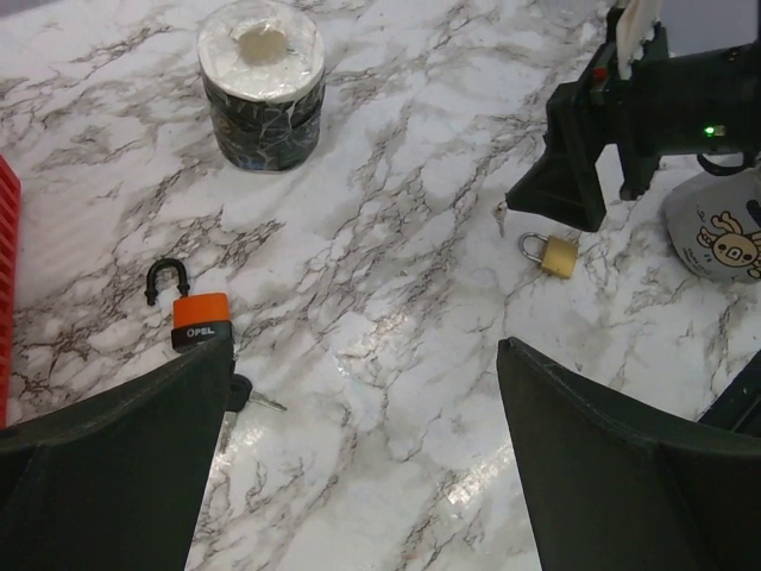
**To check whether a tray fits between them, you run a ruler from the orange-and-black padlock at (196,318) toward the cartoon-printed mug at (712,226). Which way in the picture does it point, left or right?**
right

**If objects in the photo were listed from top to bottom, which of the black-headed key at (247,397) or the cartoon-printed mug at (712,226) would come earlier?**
the cartoon-printed mug

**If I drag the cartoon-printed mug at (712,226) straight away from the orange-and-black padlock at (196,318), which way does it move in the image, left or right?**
right

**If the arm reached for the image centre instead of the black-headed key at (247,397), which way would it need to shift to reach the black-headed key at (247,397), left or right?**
left

